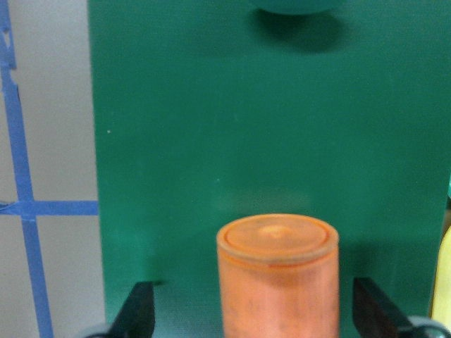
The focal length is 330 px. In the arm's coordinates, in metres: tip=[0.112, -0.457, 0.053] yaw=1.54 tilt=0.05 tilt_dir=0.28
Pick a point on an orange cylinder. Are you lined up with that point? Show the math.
Orange cylinder: pixel (277, 275)
Going straight down, the gripper lands at: (251, 286)
Offset right in the picture ~ 0.006 m
Offset up in the picture ~ 0.024 m
Picture right, in the arm's axes = (cos(yaw), sin(yaw)) = (cos(1.54), sin(1.54)) = (0.031, 1.000)
Picture up, in the arm's axes = (-sin(yaw), cos(yaw)) = (-1.000, 0.031)
Move = offset right * picture right + offset up * picture up = 0.006 * (0.031, 1.000) + 0.024 * (-1.000, 0.031) = (-0.024, 0.007) m
Goal = tip + move = (0.112, -0.457) + (-0.024, 0.007) = (0.088, -0.450) m
Length of the move = sqrt((-0.024)**2 + 0.007**2) = 0.025 m
Lined up (within 0.02 m)? 0.025 >= 0.02, so no
